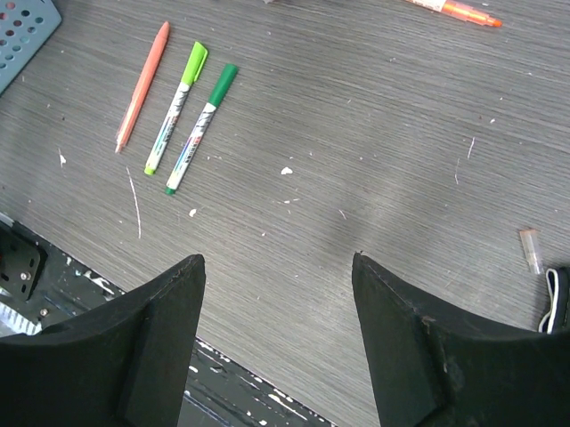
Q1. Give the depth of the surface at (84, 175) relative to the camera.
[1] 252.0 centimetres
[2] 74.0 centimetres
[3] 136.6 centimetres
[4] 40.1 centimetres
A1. 4

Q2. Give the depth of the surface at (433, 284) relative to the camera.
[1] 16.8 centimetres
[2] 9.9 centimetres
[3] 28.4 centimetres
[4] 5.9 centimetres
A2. 3

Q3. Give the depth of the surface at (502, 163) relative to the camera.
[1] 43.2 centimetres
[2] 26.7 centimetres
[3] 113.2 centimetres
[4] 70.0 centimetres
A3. 2

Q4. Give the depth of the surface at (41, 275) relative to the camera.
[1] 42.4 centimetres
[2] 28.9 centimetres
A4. 1

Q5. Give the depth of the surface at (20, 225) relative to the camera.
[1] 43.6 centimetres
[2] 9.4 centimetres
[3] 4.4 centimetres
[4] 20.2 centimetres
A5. 1

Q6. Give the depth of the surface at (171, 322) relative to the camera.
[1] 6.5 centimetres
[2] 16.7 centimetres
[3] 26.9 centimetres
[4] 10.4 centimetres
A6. 4

